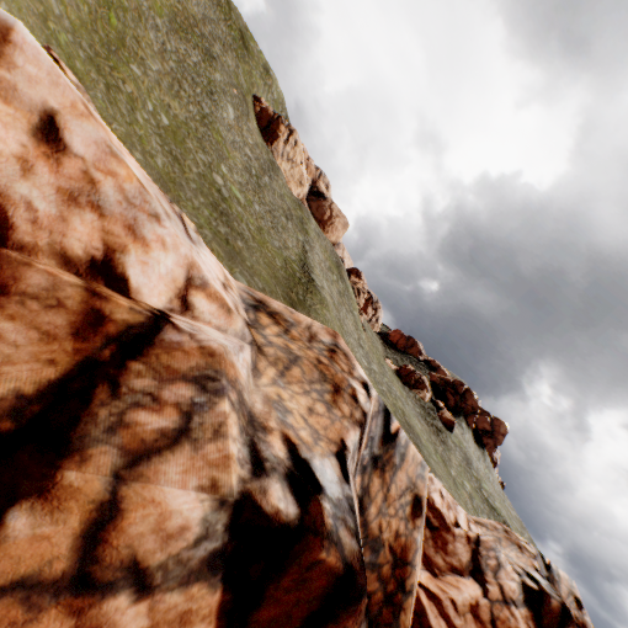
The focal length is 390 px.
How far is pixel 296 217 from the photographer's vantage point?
170ft

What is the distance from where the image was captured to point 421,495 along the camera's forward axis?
30.1ft

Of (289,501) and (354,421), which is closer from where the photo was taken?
(289,501)

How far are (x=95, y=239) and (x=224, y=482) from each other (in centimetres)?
297

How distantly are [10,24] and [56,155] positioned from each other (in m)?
1.07

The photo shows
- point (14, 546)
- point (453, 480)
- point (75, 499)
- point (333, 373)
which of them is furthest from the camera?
point (453, 480)

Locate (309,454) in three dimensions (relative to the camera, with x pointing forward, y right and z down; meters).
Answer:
(5.53, -0.06, 2.03)

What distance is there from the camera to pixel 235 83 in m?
56.2

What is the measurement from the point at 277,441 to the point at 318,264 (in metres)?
43.2

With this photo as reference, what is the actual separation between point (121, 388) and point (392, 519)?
6.73m

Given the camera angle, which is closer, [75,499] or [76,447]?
[75,499]

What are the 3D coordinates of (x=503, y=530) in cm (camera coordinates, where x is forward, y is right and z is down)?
(1870, 931, 1067)

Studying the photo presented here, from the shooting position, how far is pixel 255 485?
449 centimetres

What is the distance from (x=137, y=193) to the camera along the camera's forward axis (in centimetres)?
468

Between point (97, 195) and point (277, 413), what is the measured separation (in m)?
3.52

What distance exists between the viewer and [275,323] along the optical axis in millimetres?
7528

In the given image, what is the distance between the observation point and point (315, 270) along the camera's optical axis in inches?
1717

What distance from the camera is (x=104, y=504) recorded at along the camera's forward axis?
3401 millimetres

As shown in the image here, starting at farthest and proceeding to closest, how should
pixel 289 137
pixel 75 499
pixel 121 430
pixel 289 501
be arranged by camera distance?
pixel 289 137 → pixel 289 501 → pixel 121 430 → pixel 75 499

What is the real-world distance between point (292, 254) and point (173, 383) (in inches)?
1453

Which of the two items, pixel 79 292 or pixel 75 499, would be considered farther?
pixel 79 292

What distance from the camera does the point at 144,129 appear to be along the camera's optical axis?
86.4 ft

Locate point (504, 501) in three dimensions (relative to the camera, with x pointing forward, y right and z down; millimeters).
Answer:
(62297, 31066, 30787)
